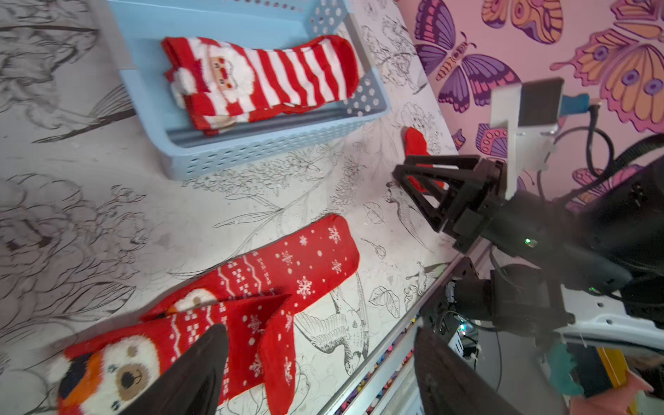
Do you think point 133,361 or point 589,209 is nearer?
point 133,361

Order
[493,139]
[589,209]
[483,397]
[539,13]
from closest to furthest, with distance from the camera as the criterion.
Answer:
[483,397]
[589,209]
[539,13]
[493,139]

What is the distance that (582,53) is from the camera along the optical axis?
1.508 feet

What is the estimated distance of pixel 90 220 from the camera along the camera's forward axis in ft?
0.625

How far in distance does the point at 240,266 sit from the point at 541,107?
0.295 m

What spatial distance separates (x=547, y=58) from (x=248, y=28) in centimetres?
57.4

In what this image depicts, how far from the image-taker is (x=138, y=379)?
180 millimetres

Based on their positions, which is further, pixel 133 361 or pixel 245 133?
pixel 245 133

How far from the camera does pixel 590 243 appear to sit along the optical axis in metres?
0.198

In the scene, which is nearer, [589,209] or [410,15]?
[589,209]

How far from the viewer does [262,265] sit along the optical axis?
259mm

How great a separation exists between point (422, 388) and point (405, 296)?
1.047 feet

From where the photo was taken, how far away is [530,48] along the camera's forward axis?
1.655 feet

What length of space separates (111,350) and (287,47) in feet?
1.280

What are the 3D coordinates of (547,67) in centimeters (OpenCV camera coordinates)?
(43.3, -26.4, 49.4)

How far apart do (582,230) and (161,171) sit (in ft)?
1.232

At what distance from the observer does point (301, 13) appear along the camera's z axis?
0.366 metres

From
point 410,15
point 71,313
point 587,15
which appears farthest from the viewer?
point 410,15

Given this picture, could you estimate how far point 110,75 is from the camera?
8.66 inches

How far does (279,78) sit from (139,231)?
0.728 feet

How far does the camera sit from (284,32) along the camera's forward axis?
360mm

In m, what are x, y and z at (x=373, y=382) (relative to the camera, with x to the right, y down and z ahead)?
(0.053, 0.213, 0.315)

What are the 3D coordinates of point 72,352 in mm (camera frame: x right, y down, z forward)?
(-183, 96, 161)
